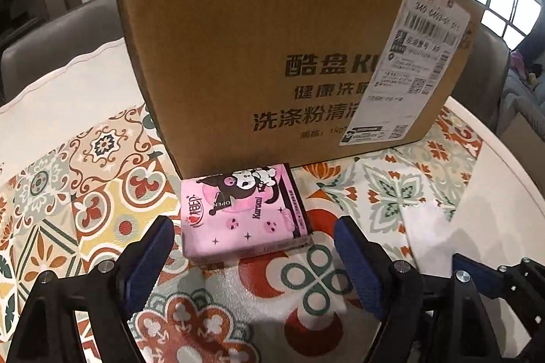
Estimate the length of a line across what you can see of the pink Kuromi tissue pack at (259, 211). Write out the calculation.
Real size: about 6.9 cm
Edge pixels: (181, 224), (303, 204)
Size in pixels = sqrt((303 - 181)^2 + (224 - 204)^2) = 124 px
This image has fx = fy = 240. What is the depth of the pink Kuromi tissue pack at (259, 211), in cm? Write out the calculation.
Distance = focal length * real size / size in pixels = 240 * 6.9 / 124 = 13.4 cm
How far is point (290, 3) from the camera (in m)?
0.079
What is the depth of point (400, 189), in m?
0.165
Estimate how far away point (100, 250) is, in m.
0.134
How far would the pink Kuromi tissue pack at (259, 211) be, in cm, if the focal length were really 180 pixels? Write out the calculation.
Distance = focal length * real size / size in pixels = 180 * 6.9 / 124 = 10.0 cm
